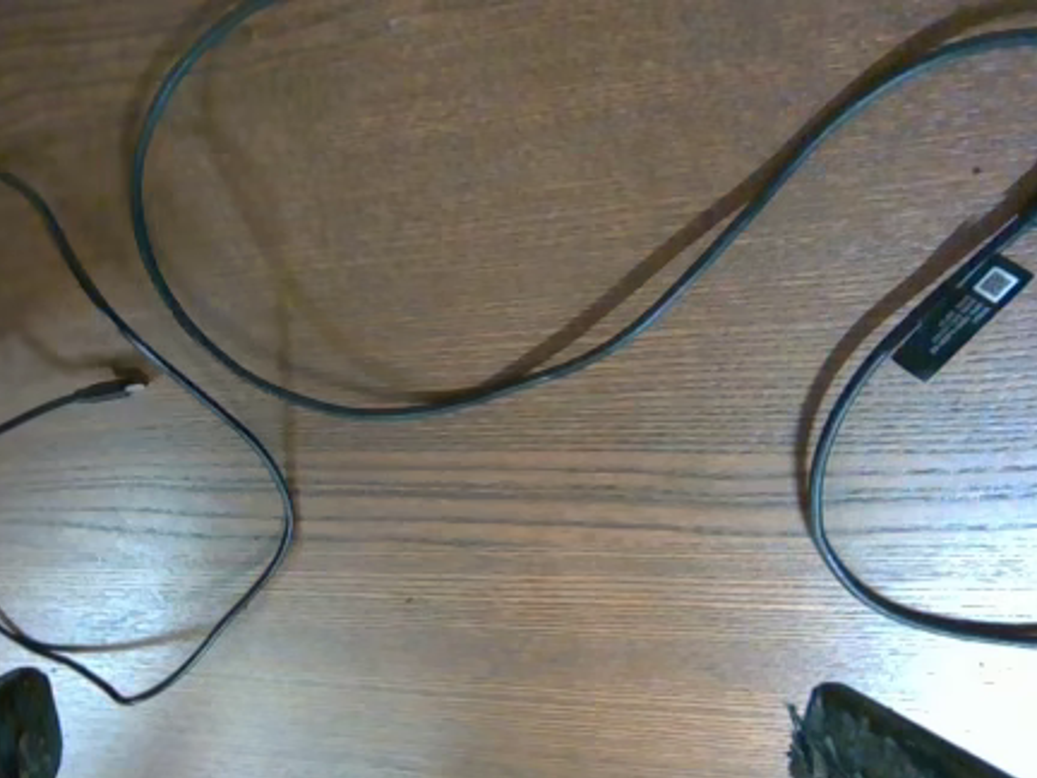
Grasp planning: width of the label tag (centimetres)? 1.5 cm
